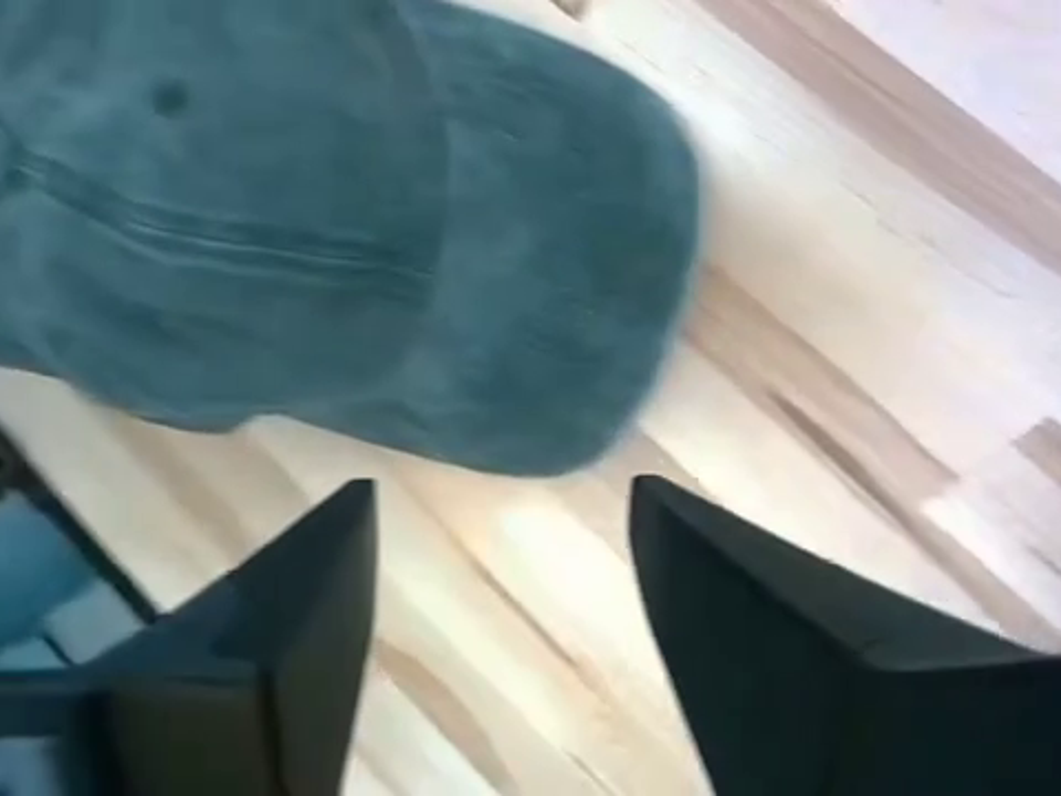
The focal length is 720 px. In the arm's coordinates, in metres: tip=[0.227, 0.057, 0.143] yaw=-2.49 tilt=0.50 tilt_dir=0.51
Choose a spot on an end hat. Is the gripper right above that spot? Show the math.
End hat: at (253, 211)
Where the gripper would land: (698, 332)
Offset right in the picture ≈ -0.106 m
Offset up in the picture ≈ 0.041 m
Picture right, in the arm's axes = (cos(yaw), sin(yaw)) = (cos(-2.49), sin(-2.49)) = (-0.795, -0.606)
Picture up, in the arm's axes = (-sin(yaw), cos(yaw)) = (0.606, -0.795)
Move = offset right × picture right + offset up × picture up = -0.106 × (-0.795, -0.606) + 0.041 × (0.606, -0.795) = (0.109, 0.032) m
Goal = tip + move = (0.227, 0.057) + (0.109, 0.032) = (0.336, 0.089) m
Distance to move = √(0.109² + 0.032²) = 0.114 m
Lined up (within 0.02 m)? 0.114 ≥ 0.02, so no
